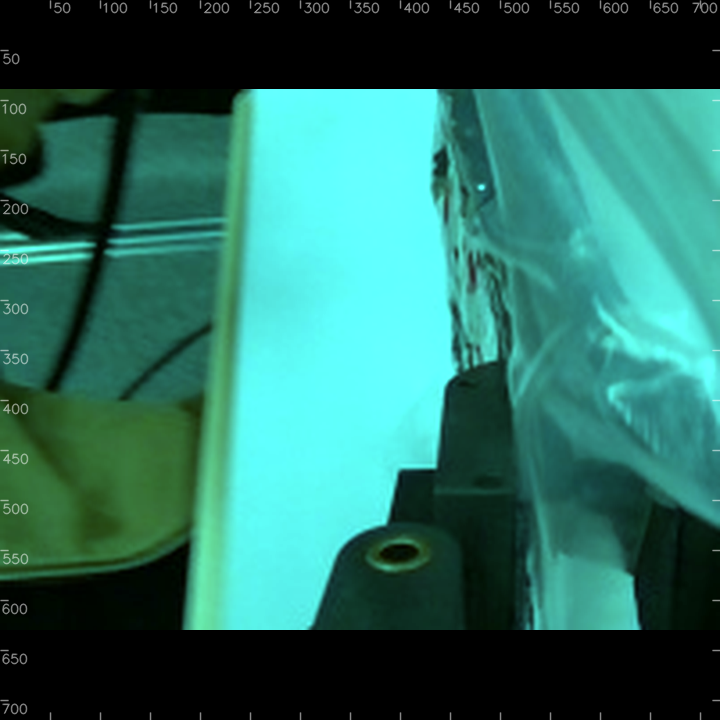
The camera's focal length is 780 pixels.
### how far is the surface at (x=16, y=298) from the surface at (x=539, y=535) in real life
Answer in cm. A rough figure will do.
148 cm

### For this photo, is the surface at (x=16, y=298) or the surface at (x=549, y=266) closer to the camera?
the surface at (x=549, y=266)

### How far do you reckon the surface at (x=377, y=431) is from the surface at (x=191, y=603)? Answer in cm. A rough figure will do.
10 cm

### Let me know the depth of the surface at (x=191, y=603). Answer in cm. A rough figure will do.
31 cm

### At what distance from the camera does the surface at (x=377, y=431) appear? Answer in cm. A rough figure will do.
35 cm

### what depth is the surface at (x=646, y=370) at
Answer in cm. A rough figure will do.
8 cm

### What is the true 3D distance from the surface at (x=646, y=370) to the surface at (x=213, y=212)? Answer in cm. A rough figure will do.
151 cm

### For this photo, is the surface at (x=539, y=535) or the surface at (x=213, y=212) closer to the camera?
the surface at (x=539, y=535)

